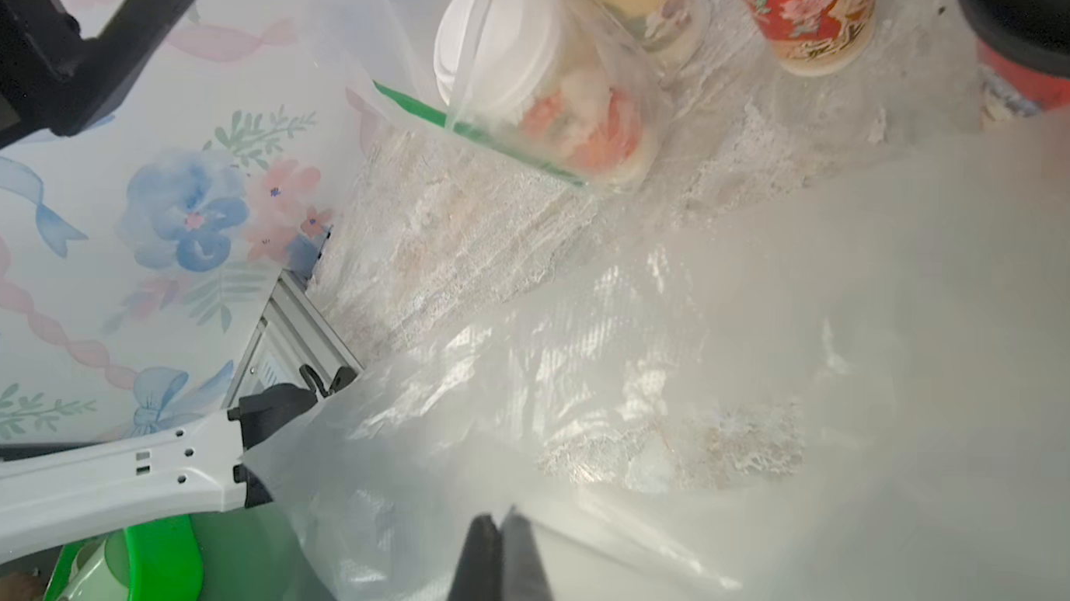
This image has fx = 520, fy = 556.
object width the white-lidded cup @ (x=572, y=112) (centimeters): 8.4
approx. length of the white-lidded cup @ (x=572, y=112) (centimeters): 18.2
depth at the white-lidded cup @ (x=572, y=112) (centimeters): 32.9
